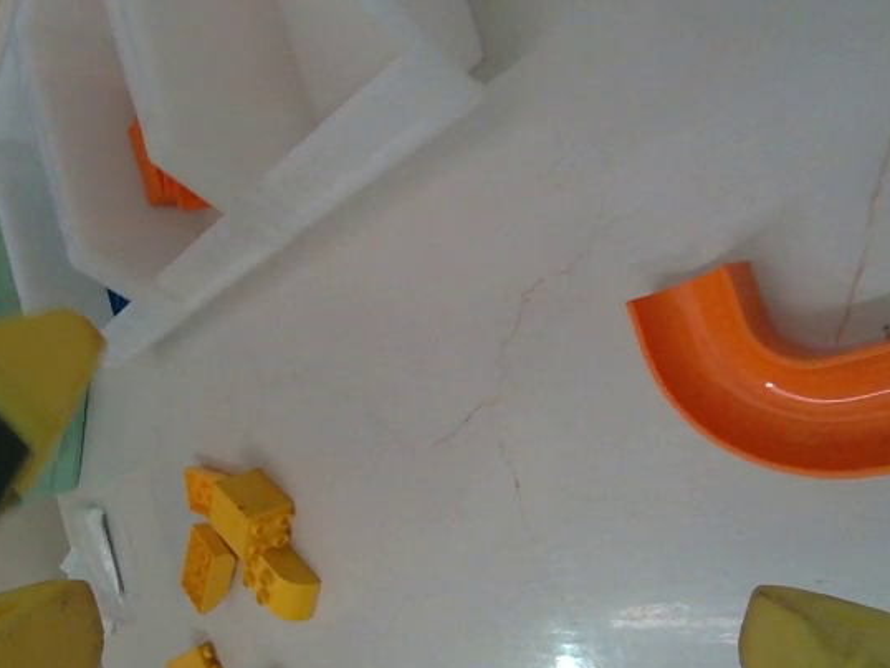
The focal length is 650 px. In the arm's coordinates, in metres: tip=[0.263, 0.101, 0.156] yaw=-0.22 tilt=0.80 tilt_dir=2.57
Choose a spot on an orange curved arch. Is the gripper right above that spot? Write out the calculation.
Orange curved arch: at (854, 414)
Where the gripper would land: (735, 429)
Error right in the image ≈ 0.026 m
Error up in the image ≈ 0.008 m
Image right, in the arm's axes = (cos(yaw), sin(yaw)) = (cos(-0.22), sin(-0.22)) = (0.976, -0.218)
Image up, in the arm's axes = (-sin(yaw), cos(yaw)) = (0.218, 0.976)
Move = error right × image right + error up × image up = 0.026 × (0.976, -0.218) + 0.008 × (0.218, 0.976) = (0.027, 0.002) m
Goal = tip + move = (0.263, 0.101) + (0.027, 0.002) = (0.290, 0.103) m
Distance to move = √(0.027² + 0.002²) = 0.027 m
Lined up (within 0.02 m)? 0.027 ≥ 0.02, so no
